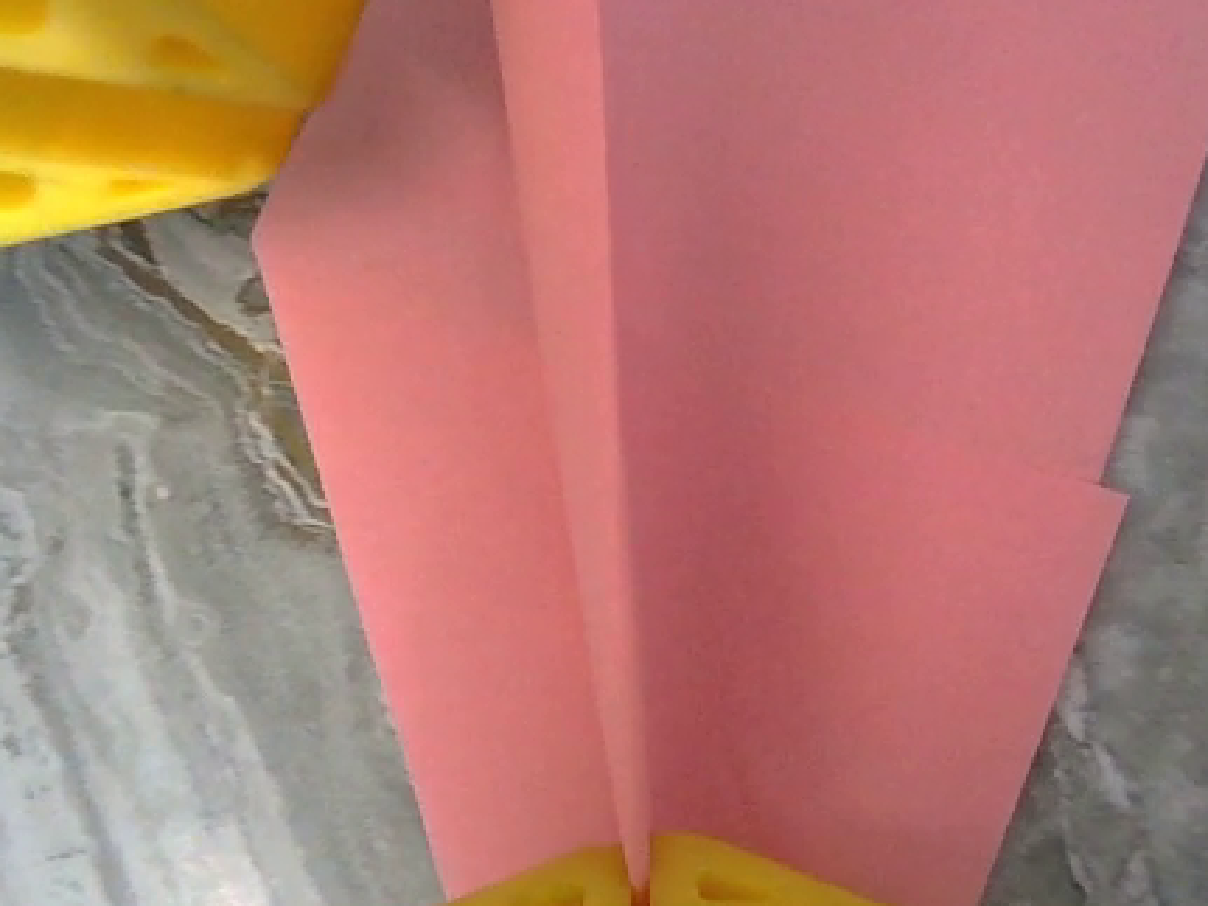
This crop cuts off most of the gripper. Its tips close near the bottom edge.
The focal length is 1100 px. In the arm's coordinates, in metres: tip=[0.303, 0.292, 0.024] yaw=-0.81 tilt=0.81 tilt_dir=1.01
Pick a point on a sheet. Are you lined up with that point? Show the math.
Sheet: pixel (853, 225)
Spot straight below the gripper: (662, 890)
Gap right in the picture ≈ 0.023 m
Gap up in the picture ≈ 0.062 m
Picture right, in the arm's axes = (cos(yaw), sin(yaw)) = (cos(-0.81), sin(-0.81)) = (0.689, -0.724)
Picture up, in the arm's axes = (-sin(yaw), cos(yaw)) = (0.724, 0.689)
Move = gap right × picture right + gap up × picture up = 0.023 × (0.689, -0.724) + 0.062 × (0.724, 0.689) = (0.061, 0.026) m
Goal = tip + move = (0.303, 0.292) + (0.061, 0.026) = (0.364, 0.318) m
Length of the move = √(0.061² + 0.026²) = 0.066 m
Lined up (within 0.02 m)? 0.066 ≥ 0.02, so no
